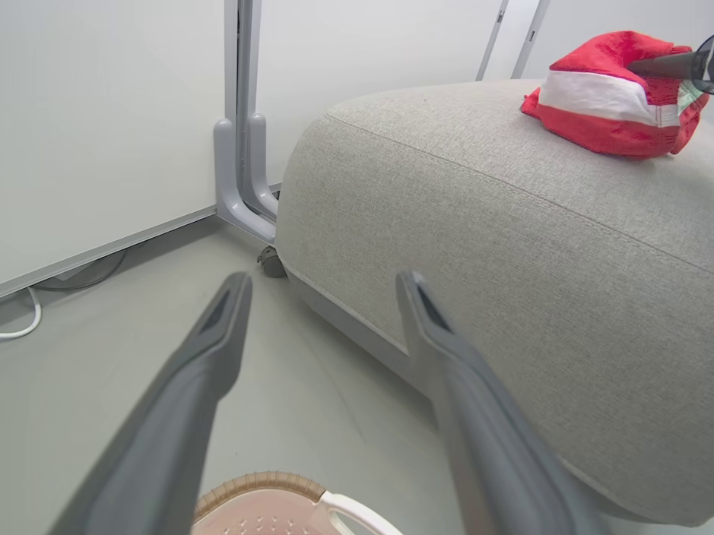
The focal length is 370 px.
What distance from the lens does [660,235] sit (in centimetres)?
28.8

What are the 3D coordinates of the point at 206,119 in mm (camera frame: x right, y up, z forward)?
(-255, 252, 606)

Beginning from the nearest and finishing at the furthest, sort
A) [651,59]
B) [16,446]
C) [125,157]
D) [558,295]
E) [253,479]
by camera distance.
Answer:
[253,479] → [558,295] → [651,59] → [16,446] → [125,157]

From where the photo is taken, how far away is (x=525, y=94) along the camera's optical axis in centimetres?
53.7

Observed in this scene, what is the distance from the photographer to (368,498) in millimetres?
429

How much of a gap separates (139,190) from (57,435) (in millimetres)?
358

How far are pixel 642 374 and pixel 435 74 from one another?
43.51 inches

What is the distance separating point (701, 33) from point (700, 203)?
44.05 inches

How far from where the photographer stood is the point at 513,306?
0.338 meters

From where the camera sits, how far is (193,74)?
54.6 cm

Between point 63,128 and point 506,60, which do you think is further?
point 506,60

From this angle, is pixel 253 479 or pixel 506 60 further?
pixel 506 60

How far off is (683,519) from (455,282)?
29.1cm

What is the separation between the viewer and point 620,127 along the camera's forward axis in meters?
0.342

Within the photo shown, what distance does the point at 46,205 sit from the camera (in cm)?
46.4

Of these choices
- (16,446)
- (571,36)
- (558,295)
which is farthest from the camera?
(571,36)

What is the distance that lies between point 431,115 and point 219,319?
1.274 ft

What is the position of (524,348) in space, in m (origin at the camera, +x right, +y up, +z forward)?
(0.152, -0.073, 0.345)

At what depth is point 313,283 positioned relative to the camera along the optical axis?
0.508 metres

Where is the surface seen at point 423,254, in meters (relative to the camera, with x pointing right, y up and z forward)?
(0.067, 0.014, 0.379)

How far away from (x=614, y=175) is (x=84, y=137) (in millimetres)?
613

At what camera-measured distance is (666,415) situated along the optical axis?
290 mm

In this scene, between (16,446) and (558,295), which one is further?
(16,446)
